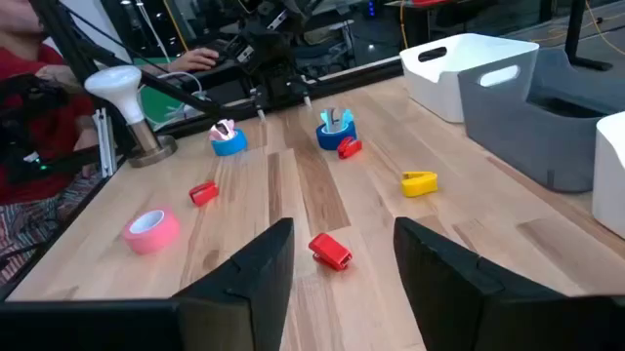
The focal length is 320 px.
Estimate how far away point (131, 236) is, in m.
0.364
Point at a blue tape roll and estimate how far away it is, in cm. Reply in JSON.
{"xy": [227, 147], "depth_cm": 55.4}
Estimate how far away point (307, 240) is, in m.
0.324
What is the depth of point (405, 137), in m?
0.462
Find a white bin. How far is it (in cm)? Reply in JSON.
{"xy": [476, 50], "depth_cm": 55.4}
